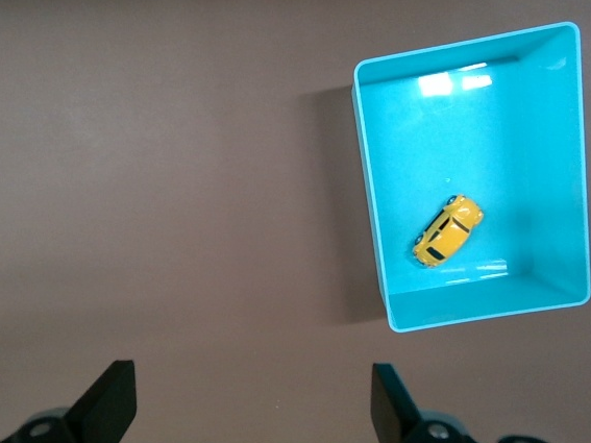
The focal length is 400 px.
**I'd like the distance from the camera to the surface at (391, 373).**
Roughly 0.138 metres from the viewpoint.

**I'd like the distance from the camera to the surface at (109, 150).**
Roughly 0.561 metres from the viewpoint.

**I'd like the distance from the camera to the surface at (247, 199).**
Roughly 0.571 metres from the viewpoint.

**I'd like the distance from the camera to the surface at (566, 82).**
Roughly 0.458 metres from the viewpoint.

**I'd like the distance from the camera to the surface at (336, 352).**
Roughly 0.607 metres from the viewpoint.

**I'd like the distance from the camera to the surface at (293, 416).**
Roughly 0.624 metres from the viewpoint.

